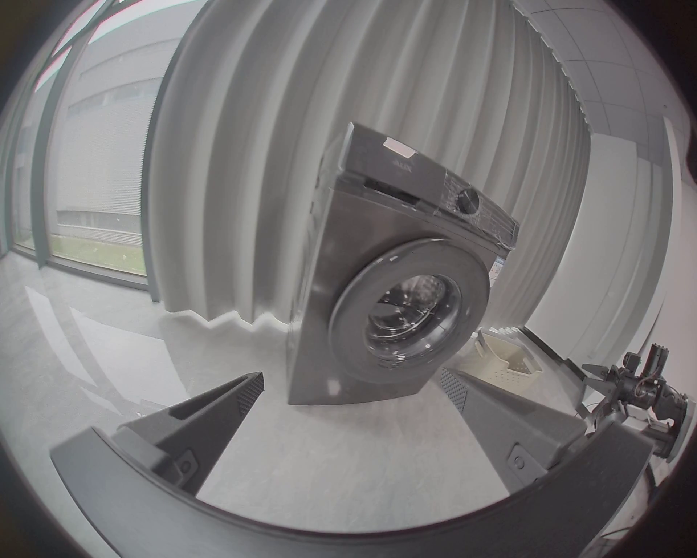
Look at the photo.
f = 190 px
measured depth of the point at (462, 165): 73.2 cm
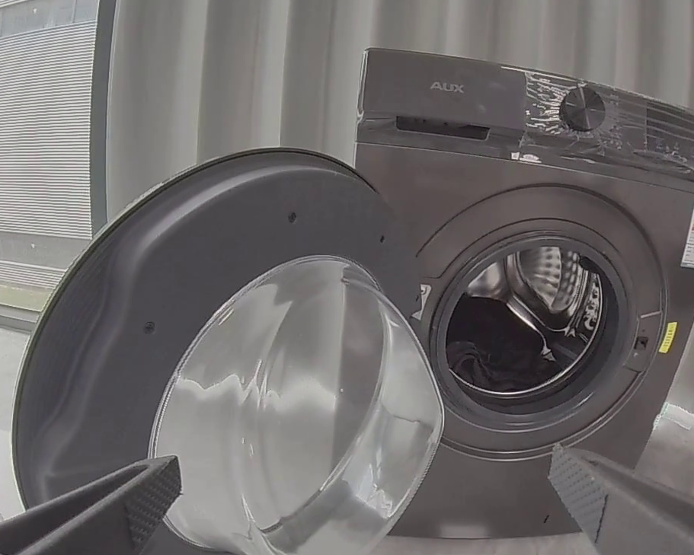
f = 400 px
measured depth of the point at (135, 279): 20.9 cm
